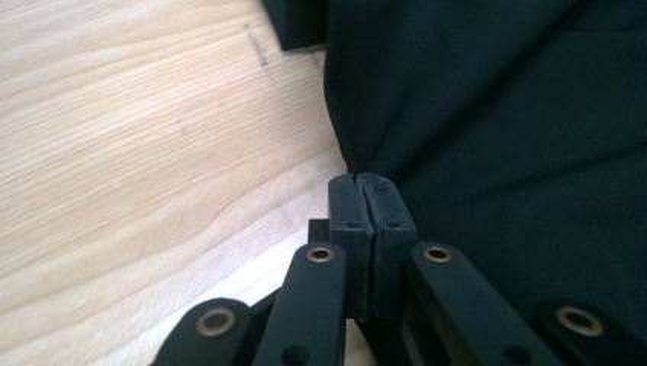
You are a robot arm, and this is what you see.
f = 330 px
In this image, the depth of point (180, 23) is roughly 164 mm.
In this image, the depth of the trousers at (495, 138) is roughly 114 mm.
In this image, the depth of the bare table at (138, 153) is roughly 134 mm.
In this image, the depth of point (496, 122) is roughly 118 mm.
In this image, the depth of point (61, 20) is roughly 170 mm.
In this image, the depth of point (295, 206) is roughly 122 mm.
